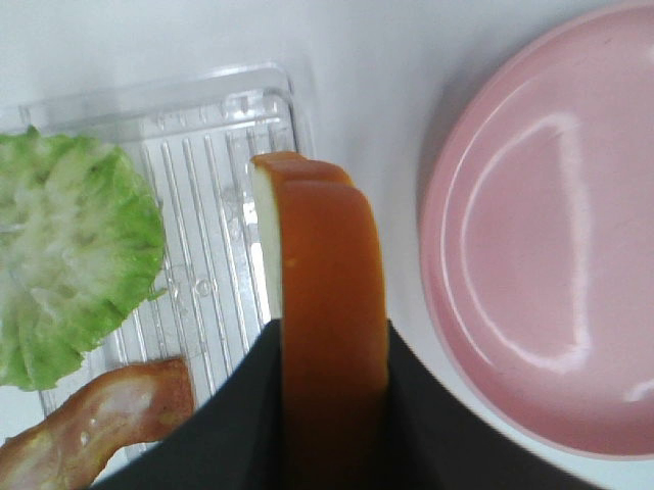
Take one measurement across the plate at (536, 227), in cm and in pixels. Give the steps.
Actual span ≈ 18.8 cm
Opposite edges: (537, 41), (537, 438)
Apparent span = 438 - 41 = 397 px
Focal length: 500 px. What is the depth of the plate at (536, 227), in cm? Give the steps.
Depth = focal length × actual span / apparent span = 500 × 18.8 / 397 = 23.7 cm
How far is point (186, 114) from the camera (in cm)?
25.7
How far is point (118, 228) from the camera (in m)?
0.25
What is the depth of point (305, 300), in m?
0.08
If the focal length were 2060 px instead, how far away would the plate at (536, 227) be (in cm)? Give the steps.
Depth = focal length × actual span / apparent span = 2060 × 18.8 / 397 = 97.6 cm
